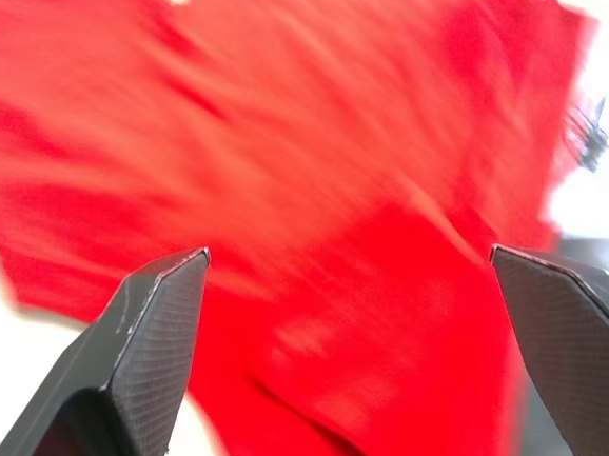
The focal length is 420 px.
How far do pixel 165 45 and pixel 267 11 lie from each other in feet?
0.26

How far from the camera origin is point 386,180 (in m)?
0.22

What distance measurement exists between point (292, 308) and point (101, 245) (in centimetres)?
8.6

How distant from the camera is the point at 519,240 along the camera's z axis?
21.2cm

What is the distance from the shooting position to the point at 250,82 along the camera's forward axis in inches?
9.70

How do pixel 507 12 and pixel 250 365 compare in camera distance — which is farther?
pixel 507 12

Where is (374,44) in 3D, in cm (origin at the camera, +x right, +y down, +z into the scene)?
(4.8, -12.6, 28.2)

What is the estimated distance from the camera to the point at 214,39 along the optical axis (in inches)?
10.33

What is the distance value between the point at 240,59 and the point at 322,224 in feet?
0.42

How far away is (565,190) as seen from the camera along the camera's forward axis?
23.6 cm

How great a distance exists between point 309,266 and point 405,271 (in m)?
0.04

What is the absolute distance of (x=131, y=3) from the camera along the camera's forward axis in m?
0.26

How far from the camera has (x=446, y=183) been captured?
8.87 inches

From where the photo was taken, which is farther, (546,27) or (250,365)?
(546,27)

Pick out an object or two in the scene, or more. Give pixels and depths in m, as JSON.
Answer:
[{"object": "t-shirt", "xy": [337, 183], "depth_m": 0.214}]

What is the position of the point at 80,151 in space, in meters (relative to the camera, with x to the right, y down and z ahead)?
(-0.108, -0.037, 0.199)

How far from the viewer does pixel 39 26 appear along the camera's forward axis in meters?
0.24

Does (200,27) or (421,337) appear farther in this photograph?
(200,27)
